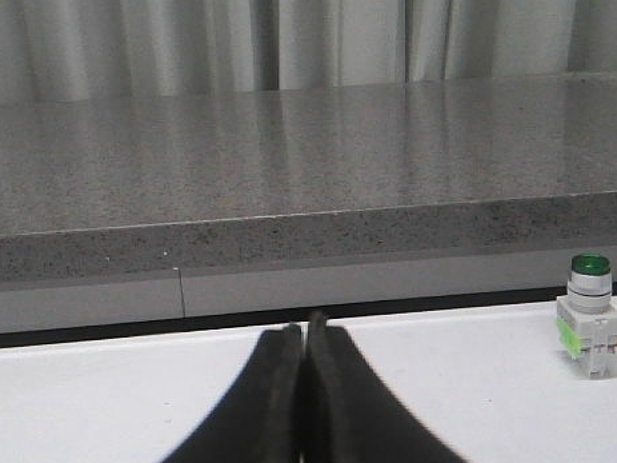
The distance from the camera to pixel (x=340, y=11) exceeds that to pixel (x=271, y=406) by 96.8cm.
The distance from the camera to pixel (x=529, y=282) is 55.8cm.
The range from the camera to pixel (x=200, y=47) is 108.1cm.
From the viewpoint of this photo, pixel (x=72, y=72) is 105.7cm away.
